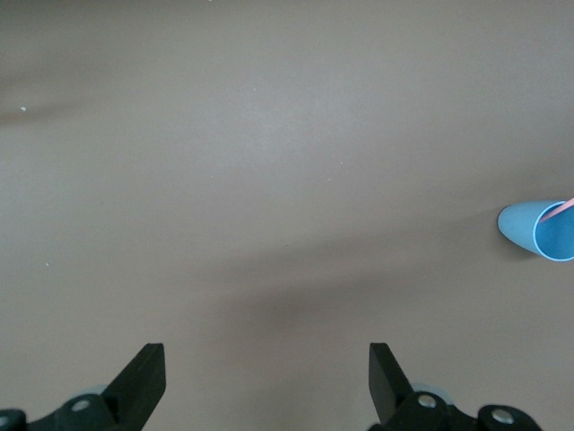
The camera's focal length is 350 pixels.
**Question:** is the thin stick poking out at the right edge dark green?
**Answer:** no, the thin stick at the right edge is pink.

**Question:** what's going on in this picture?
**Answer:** a blue cup with a pink stick in it sits at the right of a mostly bare greyish surface, with two black gripper fingers at the bottom.

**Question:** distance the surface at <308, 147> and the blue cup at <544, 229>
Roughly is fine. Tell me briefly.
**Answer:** Just about 37 cm.

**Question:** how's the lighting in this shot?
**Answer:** fairly dim and soft, with faint shadows

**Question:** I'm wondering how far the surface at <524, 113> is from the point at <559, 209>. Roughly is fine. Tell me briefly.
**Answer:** Approximately 16 cm.

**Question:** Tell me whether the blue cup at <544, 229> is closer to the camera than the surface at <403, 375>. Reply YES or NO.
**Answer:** NO

